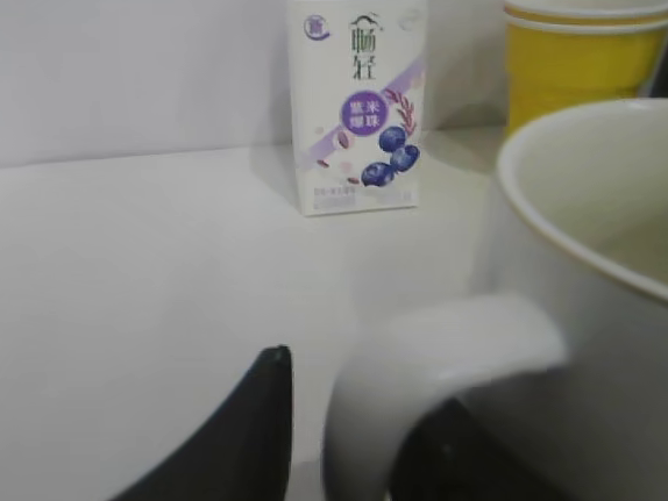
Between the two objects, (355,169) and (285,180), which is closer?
(355,169)

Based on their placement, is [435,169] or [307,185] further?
[435,169]

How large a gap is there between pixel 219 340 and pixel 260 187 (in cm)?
11.4

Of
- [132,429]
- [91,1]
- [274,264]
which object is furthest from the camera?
[91,1]

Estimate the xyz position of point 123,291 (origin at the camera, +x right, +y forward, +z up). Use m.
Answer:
(-0.079, 0.216, -0.015)

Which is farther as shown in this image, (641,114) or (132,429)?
(132,429)

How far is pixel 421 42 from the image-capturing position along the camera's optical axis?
231mm

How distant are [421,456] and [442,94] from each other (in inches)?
11.54

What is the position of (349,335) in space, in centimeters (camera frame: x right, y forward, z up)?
(0.5, 19.2, -2.8)

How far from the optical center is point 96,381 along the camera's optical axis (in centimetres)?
17.6

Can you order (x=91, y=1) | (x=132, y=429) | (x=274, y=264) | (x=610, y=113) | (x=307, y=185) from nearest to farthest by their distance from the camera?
1. (x=610, y=113)
2. (x=132, y=429)
3. (x=274, y=264)
4. (x=307, y=185)
5. (x=91, y=1)

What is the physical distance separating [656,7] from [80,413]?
0.255 m

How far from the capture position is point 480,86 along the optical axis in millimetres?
346

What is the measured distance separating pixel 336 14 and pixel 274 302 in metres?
0.111

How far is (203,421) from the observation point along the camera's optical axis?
162 millimetres

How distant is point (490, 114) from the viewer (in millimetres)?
355

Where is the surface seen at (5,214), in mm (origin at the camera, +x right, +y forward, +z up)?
(-155, 270, 17)

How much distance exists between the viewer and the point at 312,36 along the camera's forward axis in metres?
0.220

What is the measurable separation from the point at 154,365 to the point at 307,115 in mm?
118

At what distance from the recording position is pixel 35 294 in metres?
0.215

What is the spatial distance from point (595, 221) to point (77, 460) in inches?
5.59

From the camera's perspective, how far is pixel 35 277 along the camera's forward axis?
0.224m

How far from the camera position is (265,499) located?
8.7 cm
